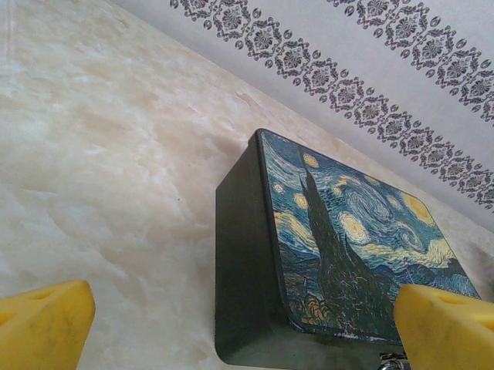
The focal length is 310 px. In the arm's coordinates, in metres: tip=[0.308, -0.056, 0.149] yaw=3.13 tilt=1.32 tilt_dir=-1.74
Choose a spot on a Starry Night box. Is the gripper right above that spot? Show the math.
Starry Night box: pixel (340, 255)
Where the gripper would land: below the picture
Error right in the picture ~ 0.110 m
Error up in the picture ~ 0.082 m
Picture right, in the arm's axes = (cos(yaw), sin(yaw)) = (cos(3.13), sin(3.13)) = (-1.000, 0.012)
Picture up, in the arm's axes = (-sin(yaw), cos(yaw)) = (-0.012, -1.000)
Move = error right * picture right + error up * picture up = 0.110 * (-1.000, 0.012) + 0.082 * (-0.012, -1.000) = (-0.111, -0.081) m
Goal = tip + move = (0.308, -0.056) + (-0.111, -0.081) = (0.197, -0.137) m
Distance to move = sqrt((-0.111)**2 + (-0.081)**2) = 0.137 m
Lined up (within 0.02 m)? 0.137 >= 0.02, so no
